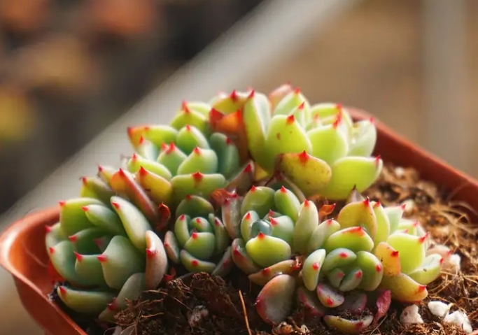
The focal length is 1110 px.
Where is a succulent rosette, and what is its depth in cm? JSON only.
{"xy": [301, 140], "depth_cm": 21.8}
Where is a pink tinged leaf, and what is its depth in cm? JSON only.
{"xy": [351, 176], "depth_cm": 22.0}
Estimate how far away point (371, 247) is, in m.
0.206
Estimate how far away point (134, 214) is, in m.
0.212
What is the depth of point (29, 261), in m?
0.238
